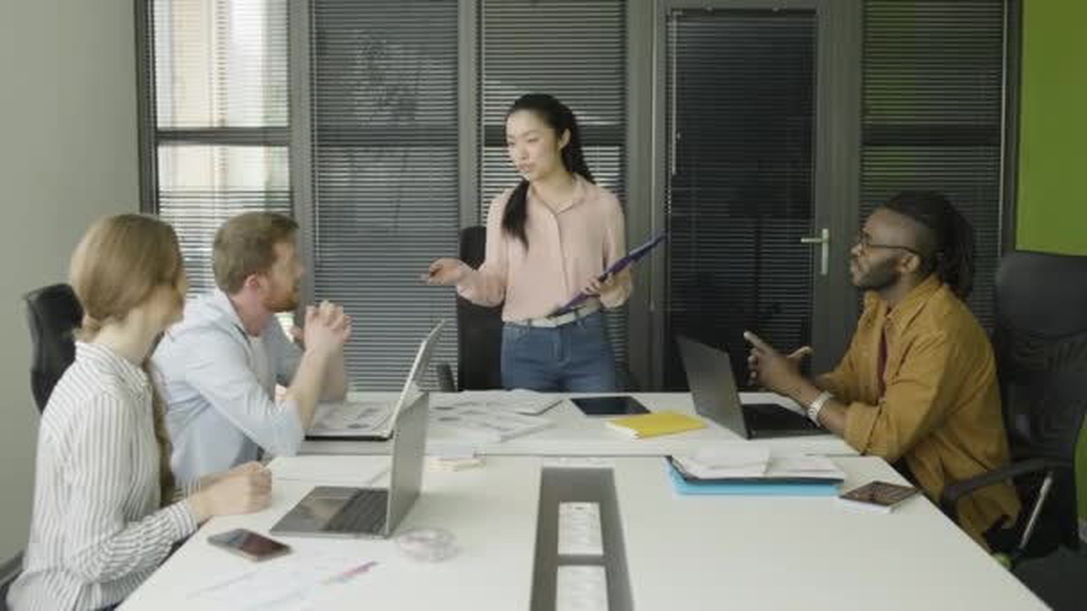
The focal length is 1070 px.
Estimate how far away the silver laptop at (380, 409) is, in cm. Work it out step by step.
Edges: (306, 431), (441, 336)
Actual size ≈ 39.9 cm
Size in the image = √((441 - 306)² + (431 - 336)²) = 165 px
Depth = focal length · actual size / size in the image = 1070 · 39.9 / 165 = 258.7 cm
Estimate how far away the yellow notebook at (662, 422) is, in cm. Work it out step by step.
Edges: (617, 430), (699, 418)
Actual size ≈ 19.9 cm
Size in the image = √((699 - 617)² + (430 - 418)²) = 83 px
Depth = focal length · actual size / size in the image = 1070 · 19.9 / 83 = 256.5 cm
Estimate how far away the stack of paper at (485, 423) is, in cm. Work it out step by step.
Edges: (433, 419), (551, 422)
Actual size ≈ 28.4 cm
Size in the image = √((551 - 433)² + (422 - 419)²) = 118 px
Depth = focal length · actual size / size in the image = 1070 · 28.4 / 118 = 257.5 cm
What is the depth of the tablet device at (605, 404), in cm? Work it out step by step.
Edges: (570, 399), (650, 411)
Actual size ≈ 21.3 cm
Size in the image = √((650 - 570)² + (411 - 399)²) = 81 px
Depth = focal length · actual size / size in the image = 1070 · 21.3 / 81 = 281.4 cm
